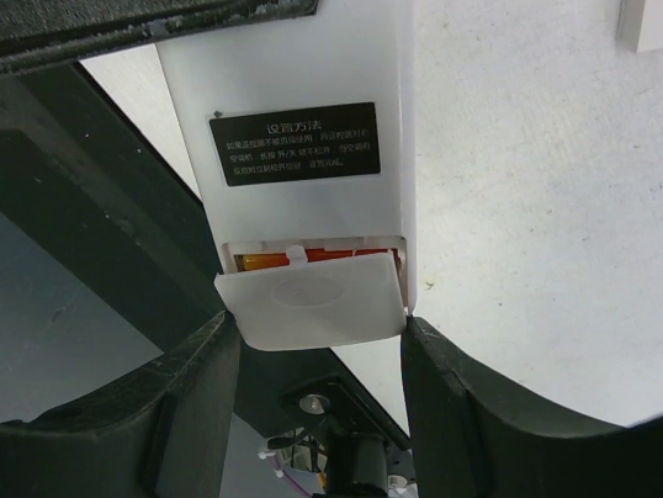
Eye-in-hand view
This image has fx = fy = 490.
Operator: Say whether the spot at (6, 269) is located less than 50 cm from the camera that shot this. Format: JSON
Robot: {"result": true}
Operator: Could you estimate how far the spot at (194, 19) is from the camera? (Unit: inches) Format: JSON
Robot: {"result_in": 3.7}
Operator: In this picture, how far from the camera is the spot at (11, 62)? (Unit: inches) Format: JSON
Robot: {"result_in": 3.6}
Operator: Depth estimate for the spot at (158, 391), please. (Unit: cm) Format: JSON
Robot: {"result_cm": 8.2}
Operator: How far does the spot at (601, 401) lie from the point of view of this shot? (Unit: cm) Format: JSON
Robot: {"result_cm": 46.0}
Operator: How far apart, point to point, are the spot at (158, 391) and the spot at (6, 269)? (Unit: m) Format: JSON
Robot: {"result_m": 0.396}
